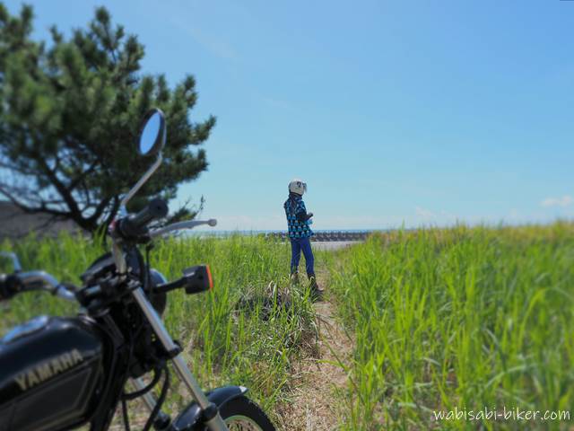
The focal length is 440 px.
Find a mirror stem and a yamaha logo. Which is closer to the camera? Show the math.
Mirror stem: pixel (141, 182), depth ≈ 87.0 cm
Yamaha logo: pixel (48, 369), depth ≈ 76.9 cm
Comparison: 76.9 < 87.0
Closer: yamaha logo
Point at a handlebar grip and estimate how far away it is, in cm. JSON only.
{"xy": [143, 219], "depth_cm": 82.4}
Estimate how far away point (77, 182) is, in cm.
87.5
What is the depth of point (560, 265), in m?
0.852
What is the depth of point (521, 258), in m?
0.913
